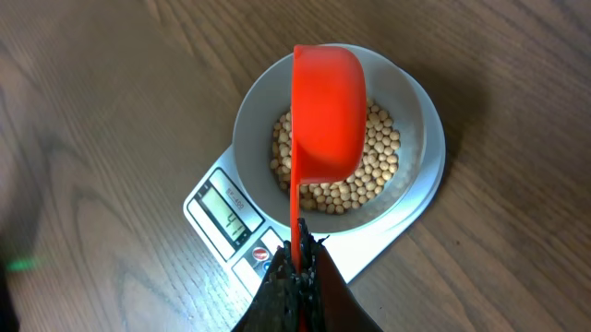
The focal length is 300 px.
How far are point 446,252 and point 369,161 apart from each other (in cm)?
9.6

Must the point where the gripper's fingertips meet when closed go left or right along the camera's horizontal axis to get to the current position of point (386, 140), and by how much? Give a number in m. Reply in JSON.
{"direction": "right", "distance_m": 0.064}

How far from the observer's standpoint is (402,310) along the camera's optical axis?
0.229 meters

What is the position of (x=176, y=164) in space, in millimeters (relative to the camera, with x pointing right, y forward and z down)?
(-121, 313, 0)

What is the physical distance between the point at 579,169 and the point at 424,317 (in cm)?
15.2

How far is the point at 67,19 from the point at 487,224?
0.541 meters

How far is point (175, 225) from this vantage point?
0.303 meters

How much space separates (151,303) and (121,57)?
0.934ft

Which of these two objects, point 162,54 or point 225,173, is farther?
point 162,54

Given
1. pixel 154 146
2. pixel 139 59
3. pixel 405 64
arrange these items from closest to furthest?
1. pixel 405 64
2. pixel 154 146
3. pixel 139 59

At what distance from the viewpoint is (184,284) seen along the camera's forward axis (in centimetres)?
29.0

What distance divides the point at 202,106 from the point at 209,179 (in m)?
0.085

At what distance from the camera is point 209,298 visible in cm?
28.0

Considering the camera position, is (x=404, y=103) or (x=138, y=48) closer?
(x=404, y=103)

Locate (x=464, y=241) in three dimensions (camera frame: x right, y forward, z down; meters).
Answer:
(0.128, 0.223, 0.057)

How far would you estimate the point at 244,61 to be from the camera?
30.6 cm

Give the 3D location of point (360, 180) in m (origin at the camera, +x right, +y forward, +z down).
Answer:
(0.047, 0.209, 0.011)

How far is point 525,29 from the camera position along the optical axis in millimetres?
230

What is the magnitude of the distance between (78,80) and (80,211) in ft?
0.549

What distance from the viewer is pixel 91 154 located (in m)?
0.353

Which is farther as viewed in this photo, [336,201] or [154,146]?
[154,146]

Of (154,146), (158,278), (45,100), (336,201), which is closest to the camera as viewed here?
(336,201)

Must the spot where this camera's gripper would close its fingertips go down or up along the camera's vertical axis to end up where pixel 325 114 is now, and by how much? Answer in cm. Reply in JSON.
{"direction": "up", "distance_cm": 5.0}

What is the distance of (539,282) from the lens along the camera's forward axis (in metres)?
0.205

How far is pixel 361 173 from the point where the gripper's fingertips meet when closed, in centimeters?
12.5

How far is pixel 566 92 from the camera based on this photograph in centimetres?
21.6

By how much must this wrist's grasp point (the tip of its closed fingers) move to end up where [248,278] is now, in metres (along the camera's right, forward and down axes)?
(-0.037, 0.159, 0.062)
